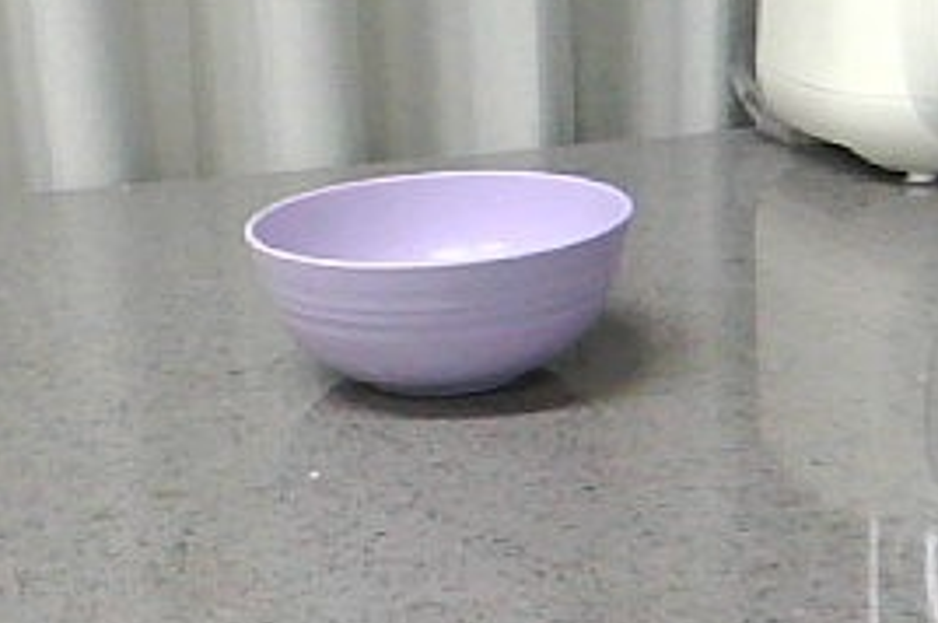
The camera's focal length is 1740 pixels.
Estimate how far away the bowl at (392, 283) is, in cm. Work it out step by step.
Physical size ≈ 11.6 cm
Edge pixels: (264, 283), (610, 283)
Apparent size = 610 − 264 = 346 px
Distance from the camera = focal length × physical size ÷ apparent size = 1740 × 11.6 ÷ 346 = 58.3 cm
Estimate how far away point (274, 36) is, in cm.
98.7
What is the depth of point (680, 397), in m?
0.59
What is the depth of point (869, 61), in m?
0.81
